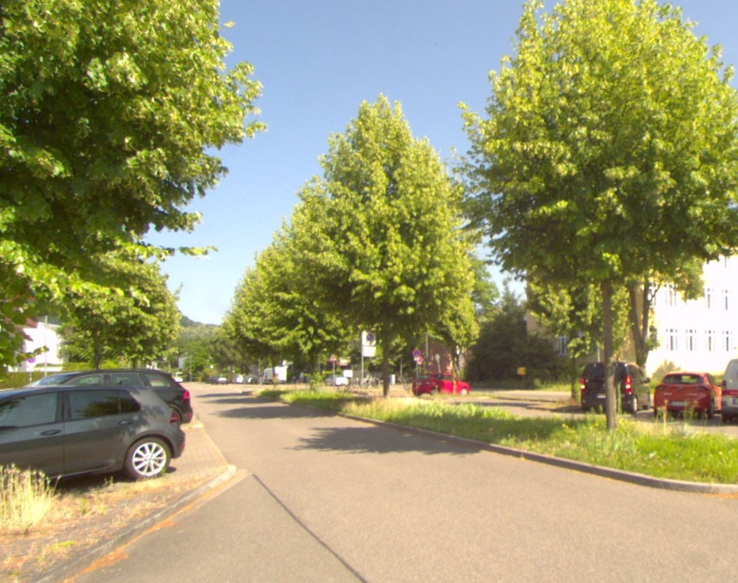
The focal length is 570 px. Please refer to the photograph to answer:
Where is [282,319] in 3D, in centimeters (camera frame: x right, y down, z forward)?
(-370, 142, 2876)

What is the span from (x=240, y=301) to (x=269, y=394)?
7.77 metres

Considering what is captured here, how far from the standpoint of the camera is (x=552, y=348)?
3956 cm

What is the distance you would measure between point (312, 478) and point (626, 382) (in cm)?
1186

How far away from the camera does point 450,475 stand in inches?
328

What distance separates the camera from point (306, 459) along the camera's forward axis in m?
10.9

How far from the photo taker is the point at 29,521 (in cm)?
605

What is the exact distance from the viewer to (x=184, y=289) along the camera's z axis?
28760 mm

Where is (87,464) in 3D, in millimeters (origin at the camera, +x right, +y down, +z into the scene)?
(-3618, 2363, 8504)

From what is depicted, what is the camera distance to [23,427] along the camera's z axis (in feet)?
30.4

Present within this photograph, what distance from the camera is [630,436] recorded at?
8.28 meters

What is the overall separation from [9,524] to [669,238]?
8.38 metres

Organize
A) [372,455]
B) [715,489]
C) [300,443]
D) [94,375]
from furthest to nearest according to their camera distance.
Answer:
[94,375]
[300,443]
[372,455]
[715,489]

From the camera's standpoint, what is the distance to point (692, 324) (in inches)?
1627

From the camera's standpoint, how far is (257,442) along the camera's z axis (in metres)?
14.3

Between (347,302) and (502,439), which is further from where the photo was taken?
(347,302)

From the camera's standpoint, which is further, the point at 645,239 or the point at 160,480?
the point at 160,480

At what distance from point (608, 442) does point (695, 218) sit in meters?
3.65

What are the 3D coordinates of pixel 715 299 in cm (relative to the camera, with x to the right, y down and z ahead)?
(2878, 37, 4251)

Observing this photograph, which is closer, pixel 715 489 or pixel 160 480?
pixel 715 489

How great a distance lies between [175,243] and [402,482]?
4.25 m

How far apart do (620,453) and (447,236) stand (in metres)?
12.5

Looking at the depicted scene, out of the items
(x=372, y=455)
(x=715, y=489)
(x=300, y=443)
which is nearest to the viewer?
(x=715, y=489)
